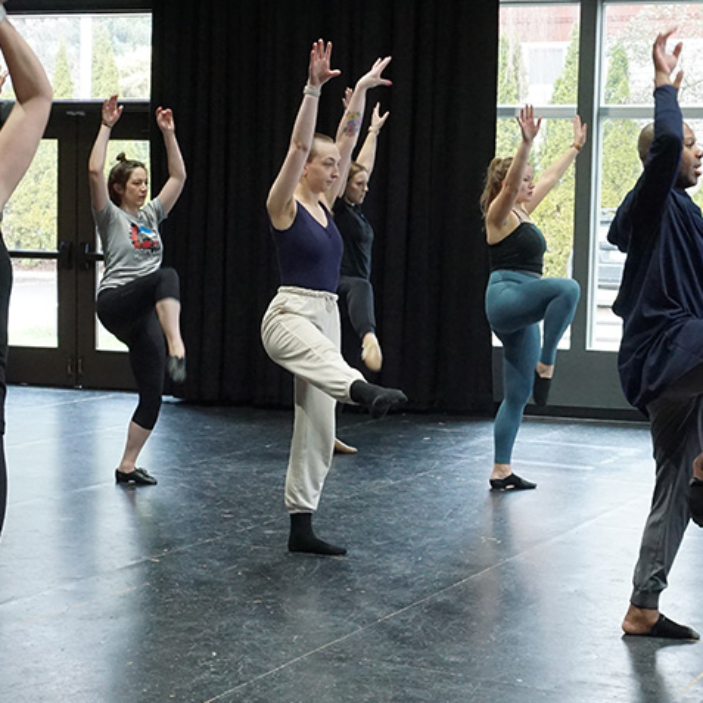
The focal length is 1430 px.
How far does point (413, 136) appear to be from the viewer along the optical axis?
9537 millimetres

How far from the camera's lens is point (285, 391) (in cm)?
980

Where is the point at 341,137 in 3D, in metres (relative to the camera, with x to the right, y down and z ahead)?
(-0.04, -0.86, 5.76)

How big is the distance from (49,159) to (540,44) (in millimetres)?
3716

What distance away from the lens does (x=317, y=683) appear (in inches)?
150

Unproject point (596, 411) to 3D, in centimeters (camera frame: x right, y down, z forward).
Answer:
(161, 40, 952)

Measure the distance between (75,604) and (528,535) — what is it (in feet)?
6.51

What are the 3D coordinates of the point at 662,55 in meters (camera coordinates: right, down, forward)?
(0.84, -0.80, 3.92)

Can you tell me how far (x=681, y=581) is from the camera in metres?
4.98

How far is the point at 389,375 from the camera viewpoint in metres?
9.61

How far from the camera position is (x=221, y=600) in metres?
4.62

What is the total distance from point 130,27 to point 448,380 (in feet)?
11.7

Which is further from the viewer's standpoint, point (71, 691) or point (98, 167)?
point (98, 167)

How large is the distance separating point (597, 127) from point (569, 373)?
163 cm

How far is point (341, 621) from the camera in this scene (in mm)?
4418

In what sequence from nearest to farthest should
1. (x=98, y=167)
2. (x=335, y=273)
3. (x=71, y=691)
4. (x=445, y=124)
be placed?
1. (x=71, y=691)
2. (x=335, y=273)
3. (x=98, y=167)
4. (x=445, y=124)

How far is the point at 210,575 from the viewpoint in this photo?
16.2 ft

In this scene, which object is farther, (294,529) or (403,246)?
(403,246)

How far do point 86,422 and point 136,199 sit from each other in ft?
8.10

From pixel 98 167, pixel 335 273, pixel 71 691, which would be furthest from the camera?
pixel 98 167

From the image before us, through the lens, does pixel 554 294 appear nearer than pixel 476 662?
No

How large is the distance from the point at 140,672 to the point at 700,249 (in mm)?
1937

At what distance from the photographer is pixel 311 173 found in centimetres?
518
